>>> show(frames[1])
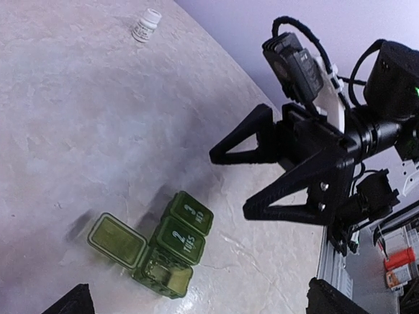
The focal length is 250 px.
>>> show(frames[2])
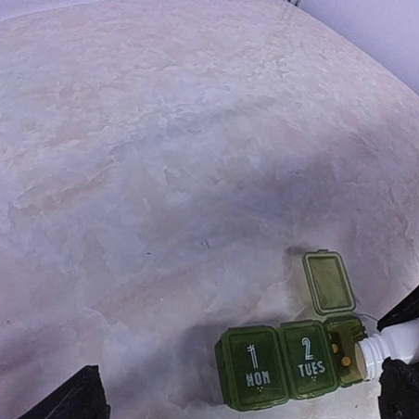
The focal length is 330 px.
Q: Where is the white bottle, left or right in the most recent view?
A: Right.
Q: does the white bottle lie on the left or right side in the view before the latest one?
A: Left.
